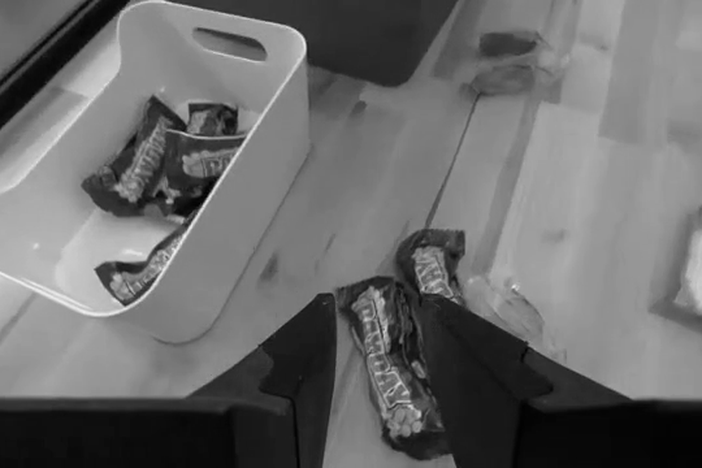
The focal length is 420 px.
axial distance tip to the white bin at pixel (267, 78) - 21.5 cm.
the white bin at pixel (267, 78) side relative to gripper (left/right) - Left.
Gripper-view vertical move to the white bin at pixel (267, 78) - Up.
